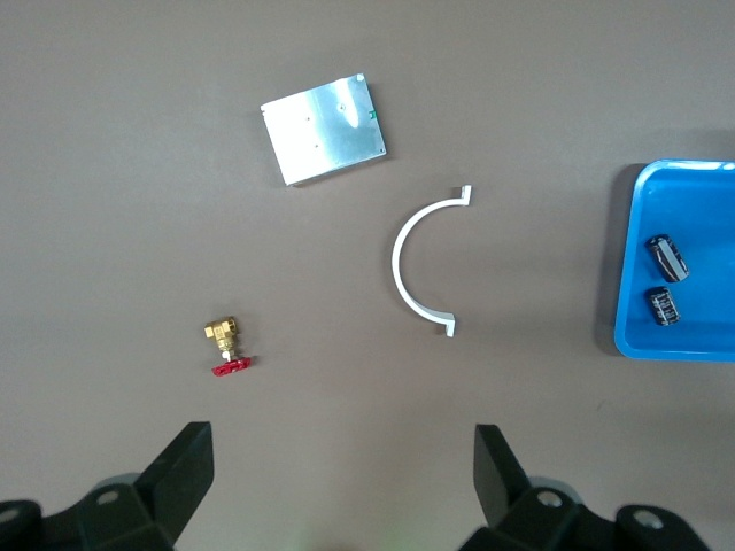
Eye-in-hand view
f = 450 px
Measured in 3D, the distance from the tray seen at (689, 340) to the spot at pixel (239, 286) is sixty-three centimetres.
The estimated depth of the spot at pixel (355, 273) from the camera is sixty-one centimetres.
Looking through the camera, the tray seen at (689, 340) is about sixty-one centimetres away.
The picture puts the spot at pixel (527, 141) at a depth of fifty-eight centimetres.
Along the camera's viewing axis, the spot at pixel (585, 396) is sixty-four centimetres out.
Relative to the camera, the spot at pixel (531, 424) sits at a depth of sixty-five centimetres.
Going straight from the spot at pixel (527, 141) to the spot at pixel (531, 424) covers forty centimetres.
